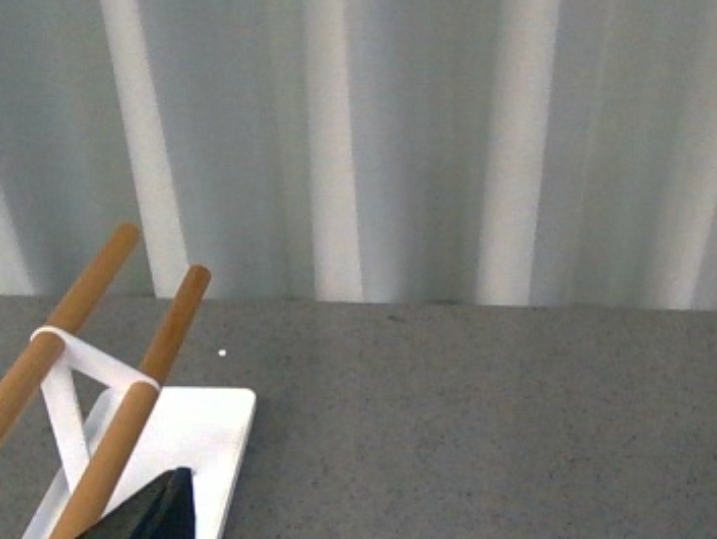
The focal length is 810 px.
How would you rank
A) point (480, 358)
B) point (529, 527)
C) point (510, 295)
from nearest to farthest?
point (529, 527) → point (480, 358) → point (510, 295)

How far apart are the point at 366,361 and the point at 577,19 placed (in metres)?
0.294

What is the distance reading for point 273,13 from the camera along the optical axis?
0.620m

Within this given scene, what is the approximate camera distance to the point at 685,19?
23.63 inches

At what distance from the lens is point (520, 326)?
2.185 ft

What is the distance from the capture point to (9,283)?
71.6 centimetres

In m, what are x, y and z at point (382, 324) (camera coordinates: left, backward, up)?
(-0.021, -0.673, -0.046)

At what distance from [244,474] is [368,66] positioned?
0.303 meters

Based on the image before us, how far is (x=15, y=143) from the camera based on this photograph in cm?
67.1

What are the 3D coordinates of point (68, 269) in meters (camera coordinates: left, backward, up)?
(0.250, -0.736, -0.002)

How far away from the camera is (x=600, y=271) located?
2.308 feet

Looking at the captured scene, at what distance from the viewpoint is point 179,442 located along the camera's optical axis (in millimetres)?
533

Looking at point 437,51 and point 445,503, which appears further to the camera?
point 437,51

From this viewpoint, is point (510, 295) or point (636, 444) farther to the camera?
point (510, 295)

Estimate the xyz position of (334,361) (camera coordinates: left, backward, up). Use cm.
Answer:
(1.8, -62.4, -7.1)

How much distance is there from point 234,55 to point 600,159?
0.979 feet

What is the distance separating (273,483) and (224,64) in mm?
324

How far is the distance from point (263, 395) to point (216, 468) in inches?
3.40

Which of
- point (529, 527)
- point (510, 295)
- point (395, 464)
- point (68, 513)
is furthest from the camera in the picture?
point (510, 295)

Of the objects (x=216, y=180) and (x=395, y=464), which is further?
(x=216, y=180)

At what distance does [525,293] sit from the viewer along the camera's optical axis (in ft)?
2.250

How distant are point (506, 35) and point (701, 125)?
173 millimetres

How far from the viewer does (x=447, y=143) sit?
65.8 centimetres
